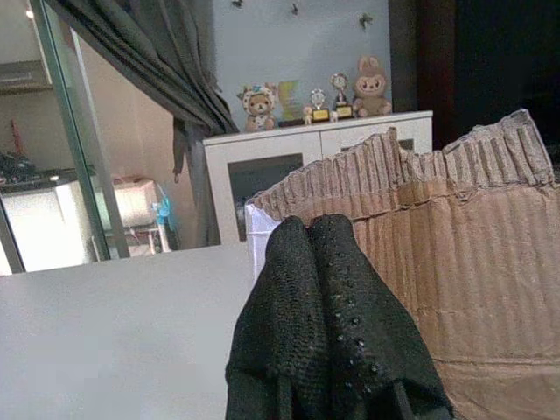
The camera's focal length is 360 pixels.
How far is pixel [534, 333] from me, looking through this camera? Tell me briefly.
Estimated at 0.099 meters.
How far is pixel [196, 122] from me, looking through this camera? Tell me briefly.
Estimated at 1.252 meters.
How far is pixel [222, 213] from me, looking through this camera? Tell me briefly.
Estimated at 1.064 meters.
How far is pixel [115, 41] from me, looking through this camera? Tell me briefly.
Estimated at 1.140 meters.
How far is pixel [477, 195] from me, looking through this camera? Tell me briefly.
Estimated at 0.109 meters.
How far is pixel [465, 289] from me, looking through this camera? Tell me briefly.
Estimated at 0.106 meters.
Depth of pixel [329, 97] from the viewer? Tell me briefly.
Looks like 1.254 meters.
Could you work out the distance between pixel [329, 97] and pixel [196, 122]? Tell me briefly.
About 0.477 meters apart.
